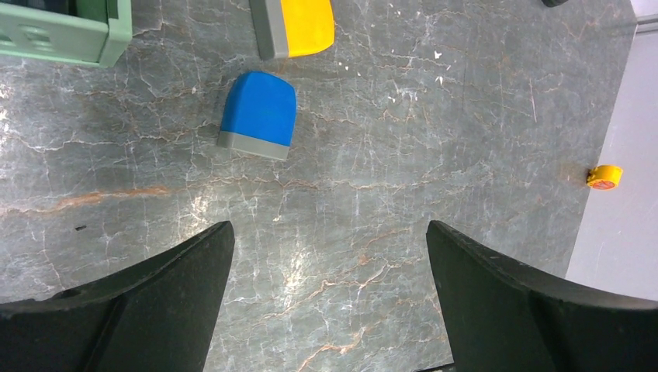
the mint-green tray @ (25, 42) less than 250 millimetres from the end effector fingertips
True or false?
True.
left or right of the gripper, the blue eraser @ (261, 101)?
Pretty sure it's left.
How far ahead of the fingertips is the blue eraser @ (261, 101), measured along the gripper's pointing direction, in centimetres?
About 9 centimetres along the axis.
